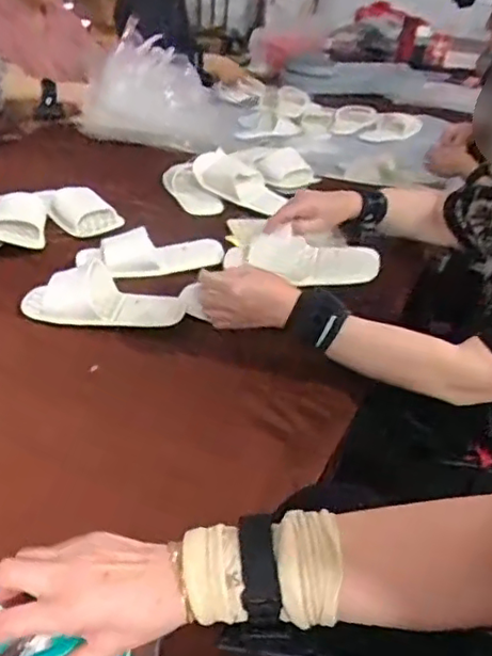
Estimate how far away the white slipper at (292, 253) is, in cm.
99.8
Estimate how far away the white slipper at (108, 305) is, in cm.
92.6
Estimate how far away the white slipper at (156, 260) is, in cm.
105.1
